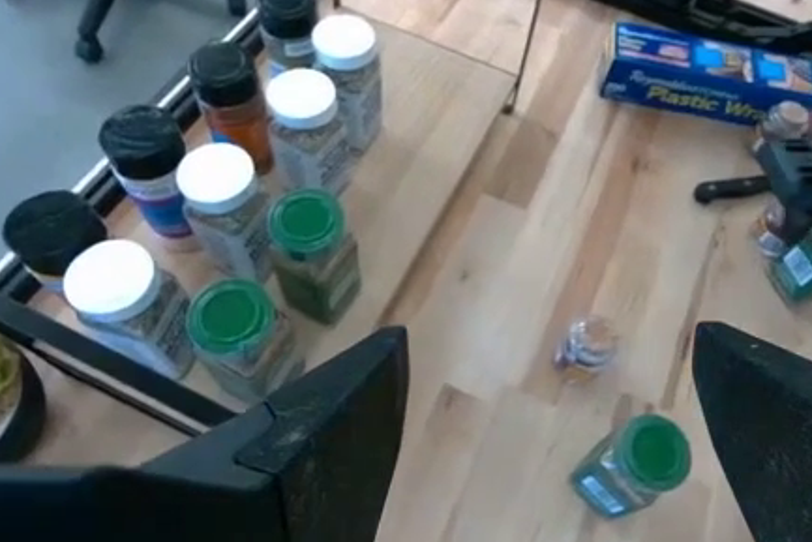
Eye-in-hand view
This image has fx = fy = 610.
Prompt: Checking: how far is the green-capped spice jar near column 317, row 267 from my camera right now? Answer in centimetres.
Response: 36.6 centimetres

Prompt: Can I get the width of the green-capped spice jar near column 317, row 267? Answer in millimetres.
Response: 51 millimetres

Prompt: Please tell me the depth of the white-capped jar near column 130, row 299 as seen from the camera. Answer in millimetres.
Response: 319 millimetres

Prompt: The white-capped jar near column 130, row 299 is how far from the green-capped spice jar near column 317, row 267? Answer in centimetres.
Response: 10.0 centimetres

